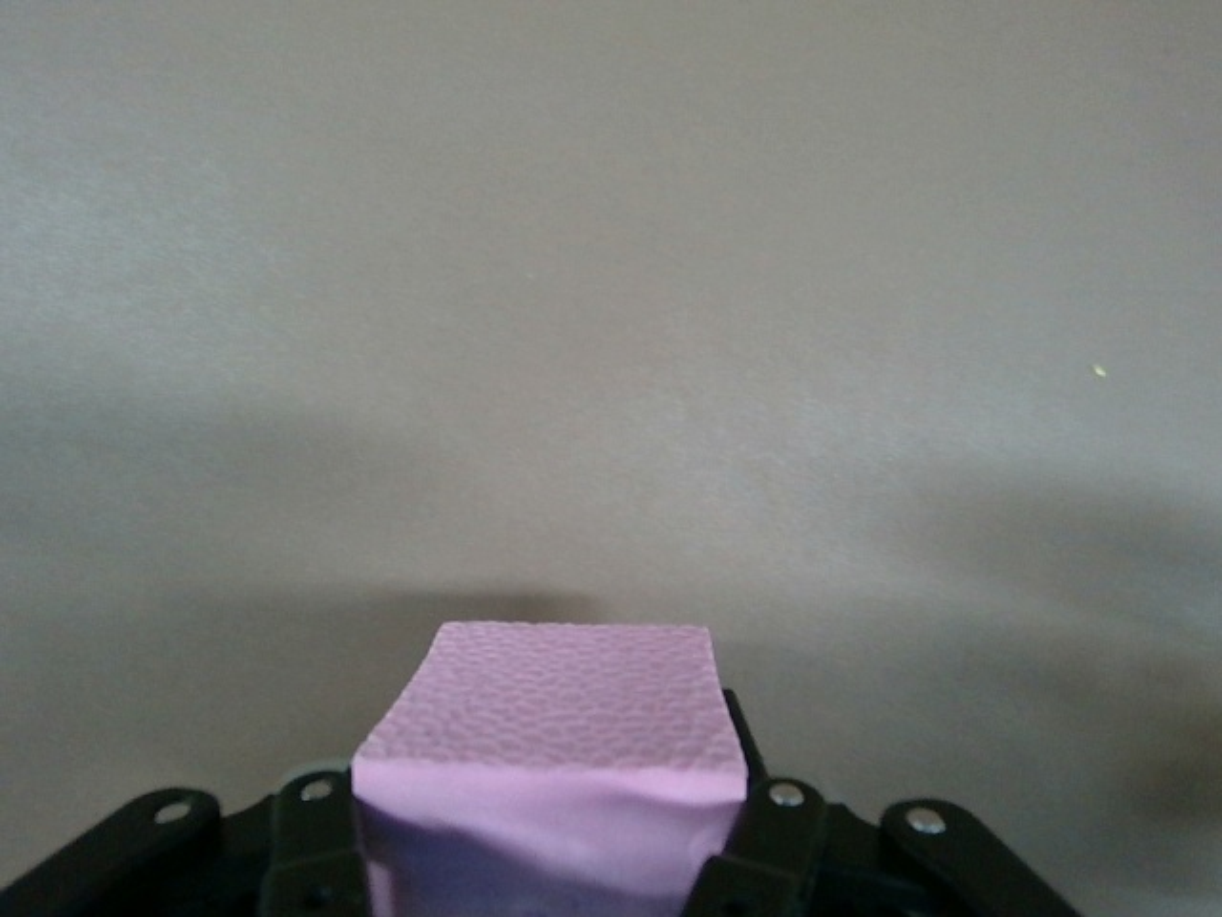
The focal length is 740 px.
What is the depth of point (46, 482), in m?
0.190
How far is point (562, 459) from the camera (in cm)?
20.9
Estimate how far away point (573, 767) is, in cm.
11.1
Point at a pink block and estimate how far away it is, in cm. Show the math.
Location: (575, 749)
Opposite edges: (358, 750), (745, 765)
Span in the image = √((745 − 358)² + (765 − 750)²) = 387 px
True span ≈ 6.0 cm
Distance = focal length × true span / span in the image = 740 × 6.0 / 387 = 11.5 cm
